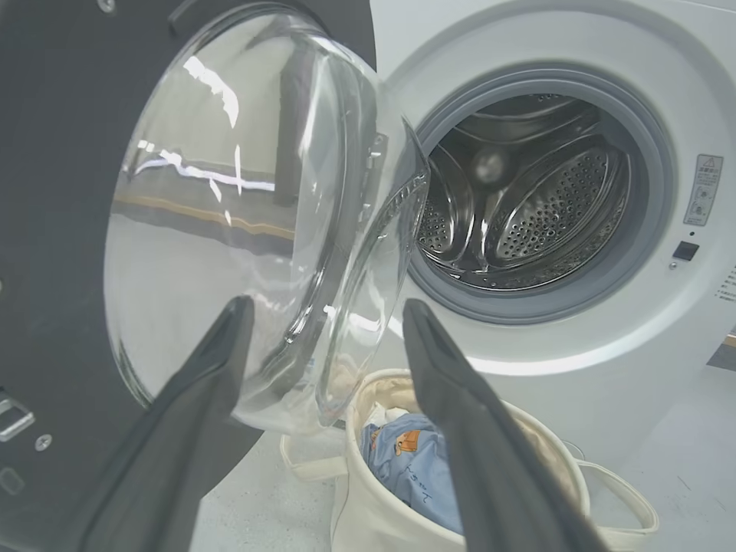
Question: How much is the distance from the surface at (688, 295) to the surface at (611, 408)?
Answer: 18 cm

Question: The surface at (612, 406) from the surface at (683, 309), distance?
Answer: 16 cm

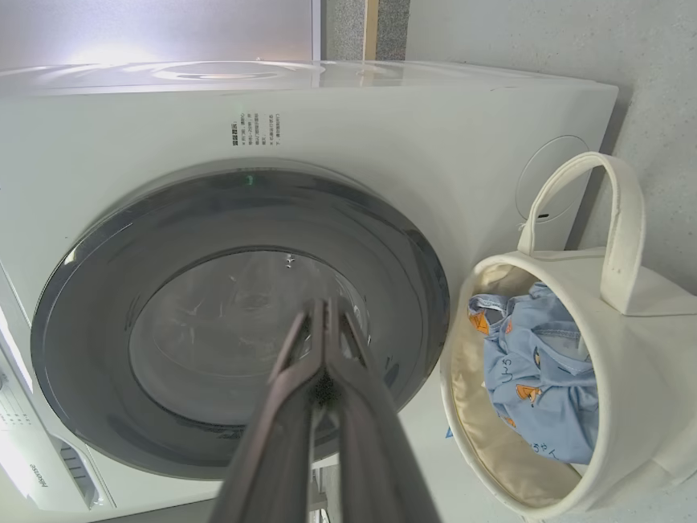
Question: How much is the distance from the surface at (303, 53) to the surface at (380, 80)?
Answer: 81 cm

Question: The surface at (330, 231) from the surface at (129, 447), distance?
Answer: 38 cm

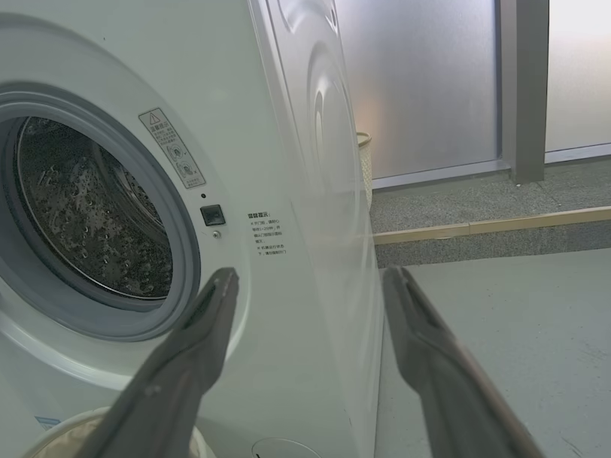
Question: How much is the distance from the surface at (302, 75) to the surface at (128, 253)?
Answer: 57 cm

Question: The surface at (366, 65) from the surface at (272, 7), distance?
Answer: 81 cm

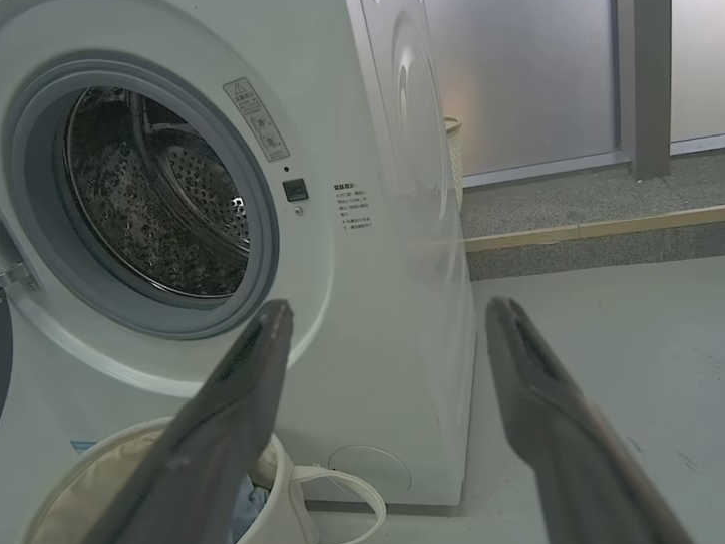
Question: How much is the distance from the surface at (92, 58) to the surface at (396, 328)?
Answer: 38 cm

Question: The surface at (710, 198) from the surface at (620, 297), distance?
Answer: 29 cm

